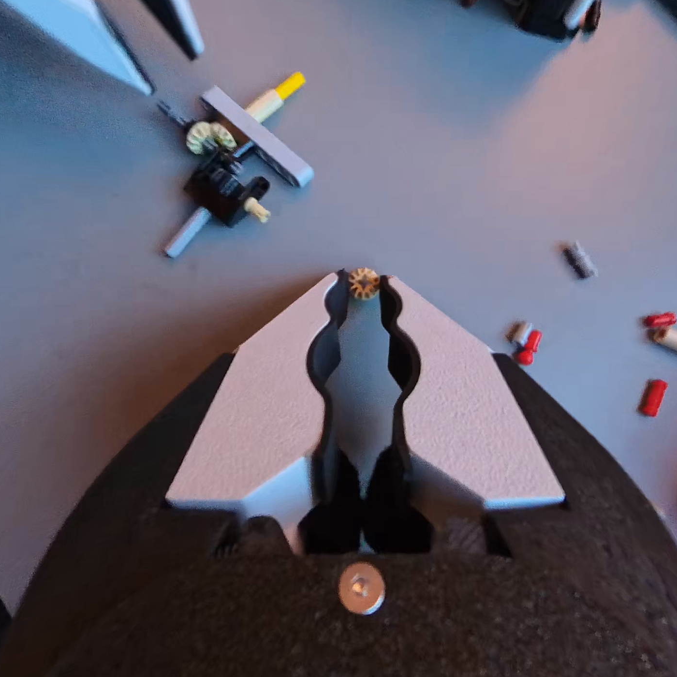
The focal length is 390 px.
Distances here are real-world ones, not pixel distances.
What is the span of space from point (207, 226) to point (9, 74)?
0.104 meters

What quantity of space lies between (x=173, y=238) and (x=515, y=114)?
0.517 ft

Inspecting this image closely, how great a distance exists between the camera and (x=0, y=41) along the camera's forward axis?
168mm

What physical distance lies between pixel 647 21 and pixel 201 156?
224mm

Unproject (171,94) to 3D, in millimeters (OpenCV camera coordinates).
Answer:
(-70, -103, 166)

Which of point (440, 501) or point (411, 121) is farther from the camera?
point (411, 121)

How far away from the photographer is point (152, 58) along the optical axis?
0.168 metres

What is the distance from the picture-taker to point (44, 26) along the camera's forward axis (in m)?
0.118

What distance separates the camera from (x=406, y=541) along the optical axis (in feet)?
0.471

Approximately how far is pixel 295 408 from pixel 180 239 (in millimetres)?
102

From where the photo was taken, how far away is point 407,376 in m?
0.101

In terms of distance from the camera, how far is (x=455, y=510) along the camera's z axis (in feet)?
0.217

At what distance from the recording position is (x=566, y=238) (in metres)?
0.160

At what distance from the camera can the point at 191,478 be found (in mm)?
71

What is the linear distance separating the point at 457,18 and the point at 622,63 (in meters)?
0.083

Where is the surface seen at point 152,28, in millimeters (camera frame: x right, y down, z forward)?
(-80, -135, 170)

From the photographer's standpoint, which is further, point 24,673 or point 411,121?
point 411,121

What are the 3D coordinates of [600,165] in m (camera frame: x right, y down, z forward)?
(0.119, -0.078, 0.164)

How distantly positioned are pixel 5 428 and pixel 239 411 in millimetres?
118

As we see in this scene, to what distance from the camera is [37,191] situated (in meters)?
0.160
